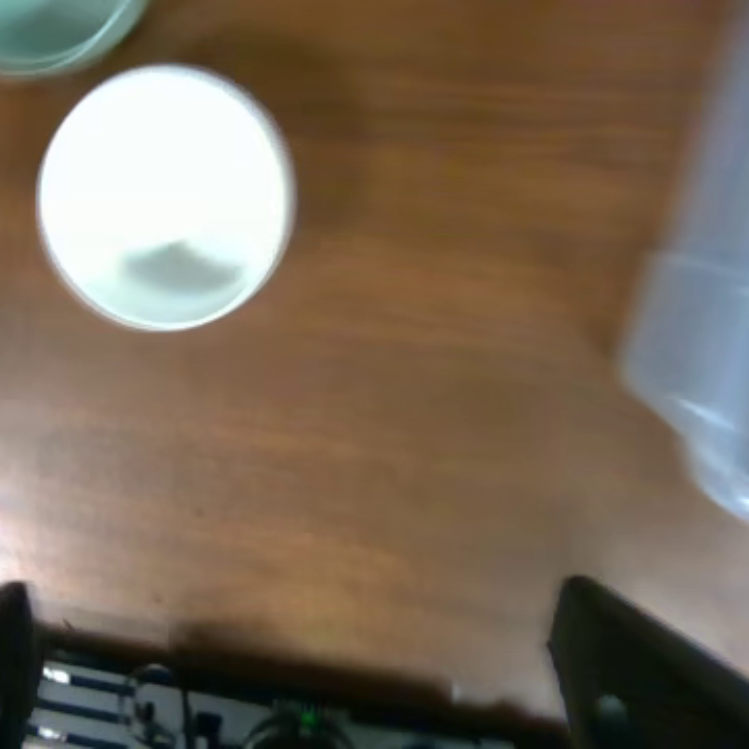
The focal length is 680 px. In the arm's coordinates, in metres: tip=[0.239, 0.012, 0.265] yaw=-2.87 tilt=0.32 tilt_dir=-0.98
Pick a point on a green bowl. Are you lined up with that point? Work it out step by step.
Green bowl: at (7, 38)
Spot straight below the gripper: (355, 361)
Offset right in the picture ≈ -0.186 m
Offset up in the picture ≈ 0.168 m
Picture right, in the arm's axes = (cos(yaw), sin(yaw)) = (cos(-2.87), sin(-2.87)) = (-0.963, -0.268)
Picture up, in the arm's axes = (-sin(yaw), cos(yaw)) = (0.268, -0.963)
Move = offset right × picture right + offset up × picture up = -0.186 × (-0.963, -0.268) + 0.168 × (0.268, -0.963) = (0.224, -0.112) m
New position = tip + move = (0.239, 0.012) + (0.224, -0.112) = (0.463, -0.100) m
Length of the move = √(0.224² + (-0.112)²) = 0.250 m
Lined up (within 0.02 m)? 0.250 ≥ 0.02, so no
